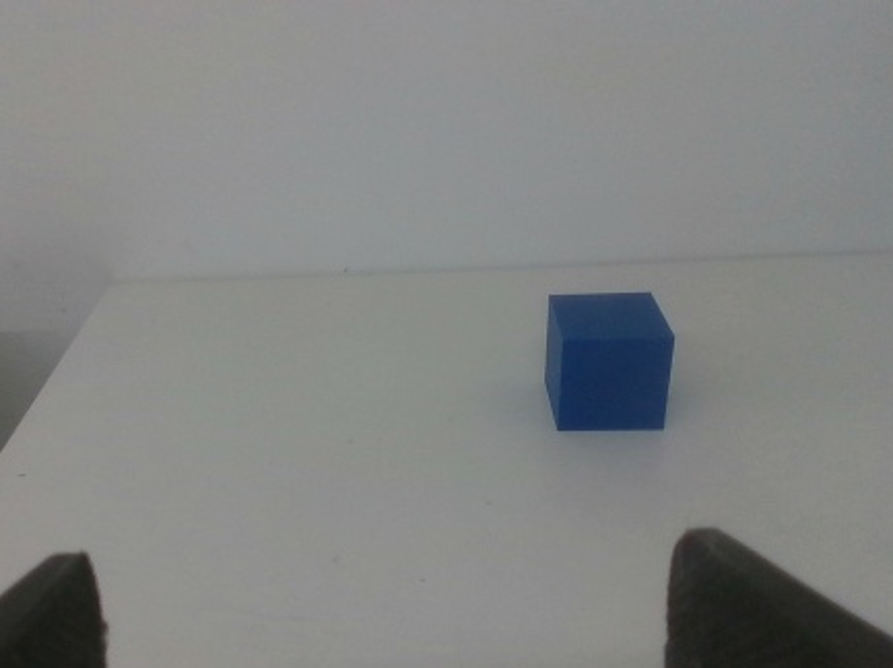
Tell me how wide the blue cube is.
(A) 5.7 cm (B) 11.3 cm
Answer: A
